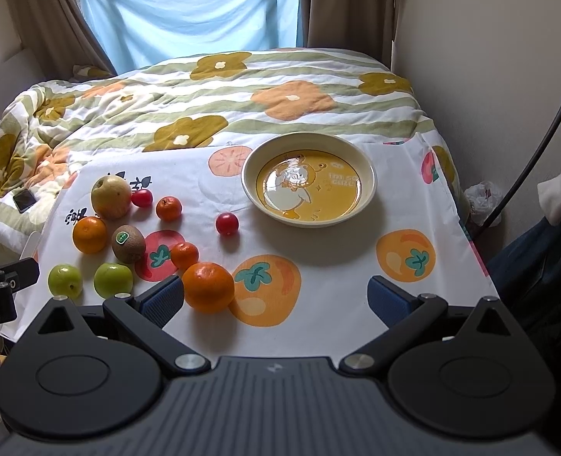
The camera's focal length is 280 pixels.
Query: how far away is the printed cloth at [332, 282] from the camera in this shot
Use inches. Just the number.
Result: 13.9
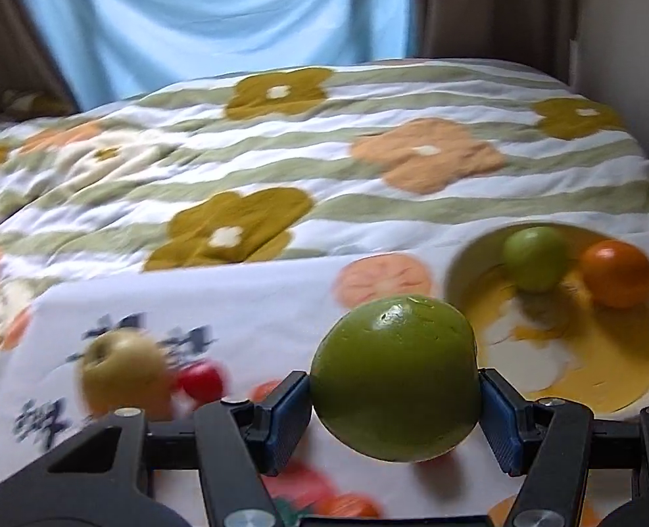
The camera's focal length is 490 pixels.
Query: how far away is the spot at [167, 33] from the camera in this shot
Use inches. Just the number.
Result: 57.7
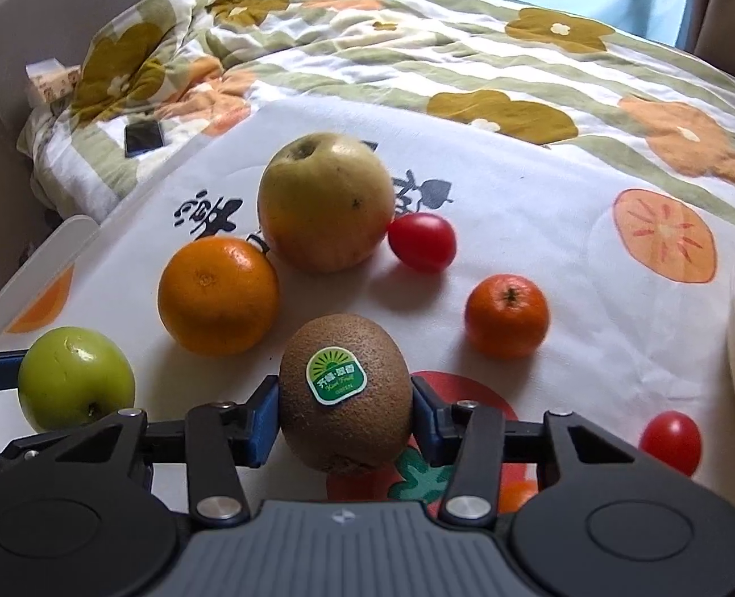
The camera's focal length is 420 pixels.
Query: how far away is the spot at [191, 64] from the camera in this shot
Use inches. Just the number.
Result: 31.4
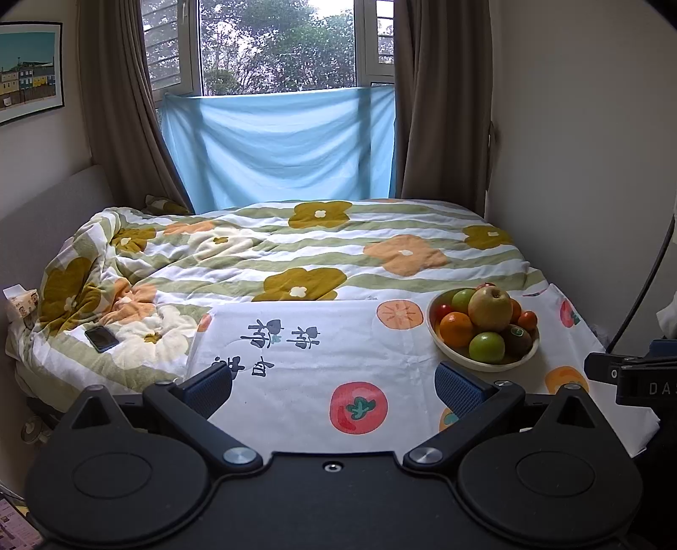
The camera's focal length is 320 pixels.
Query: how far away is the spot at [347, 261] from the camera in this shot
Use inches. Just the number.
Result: 41.5
